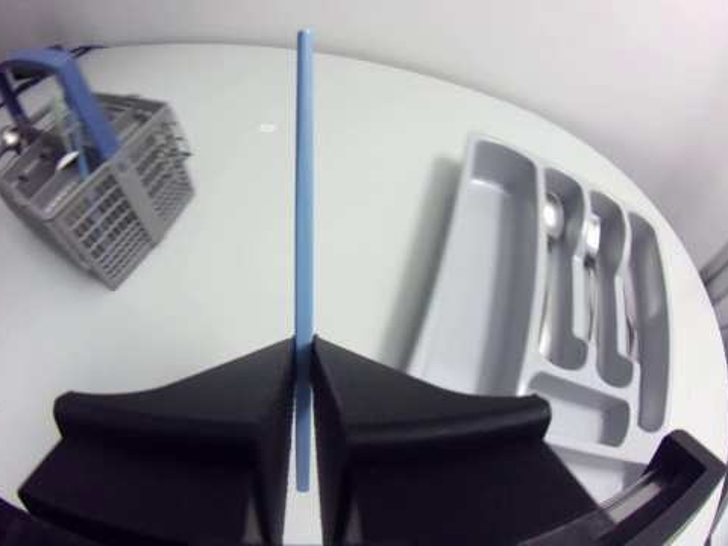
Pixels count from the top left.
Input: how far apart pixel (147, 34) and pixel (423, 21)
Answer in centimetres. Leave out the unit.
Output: 65.6
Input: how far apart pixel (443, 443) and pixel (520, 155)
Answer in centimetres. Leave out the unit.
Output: 37.4
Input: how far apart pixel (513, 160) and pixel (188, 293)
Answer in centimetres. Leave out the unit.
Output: 36.2
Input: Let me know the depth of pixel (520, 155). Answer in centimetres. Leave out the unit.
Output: 34.1
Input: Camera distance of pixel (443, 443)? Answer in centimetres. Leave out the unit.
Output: 4.2
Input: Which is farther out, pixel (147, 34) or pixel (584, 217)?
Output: pixel (147, 34)
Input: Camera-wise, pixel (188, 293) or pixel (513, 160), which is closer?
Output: pixel (188, 293)
